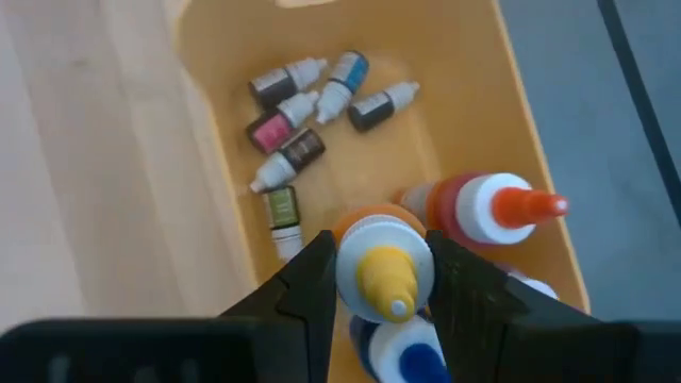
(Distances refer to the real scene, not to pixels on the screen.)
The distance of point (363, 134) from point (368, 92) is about 28 millimetres.
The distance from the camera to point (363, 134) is 221 millimetres.
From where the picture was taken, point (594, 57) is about 620 millimetres away.
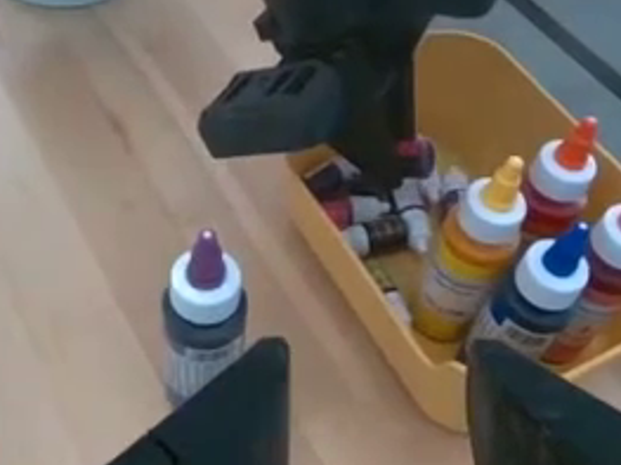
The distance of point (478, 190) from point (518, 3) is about 2003 millimetres.
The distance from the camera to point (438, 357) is 392 millimetres.
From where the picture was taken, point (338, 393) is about 377 millimetres away.
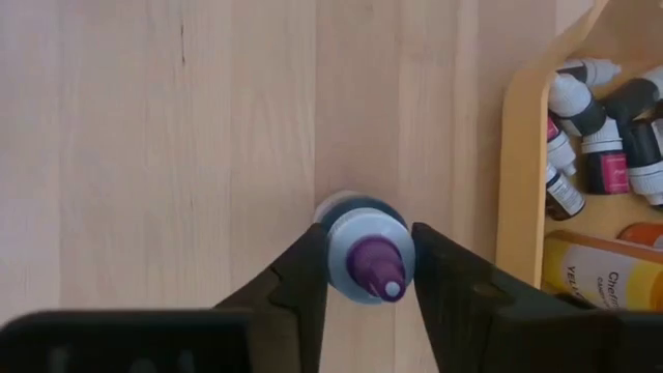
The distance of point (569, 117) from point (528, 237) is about 72 millimetres.
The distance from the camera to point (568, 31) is 136 millimetres.
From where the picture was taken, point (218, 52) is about 187 millimetres away.
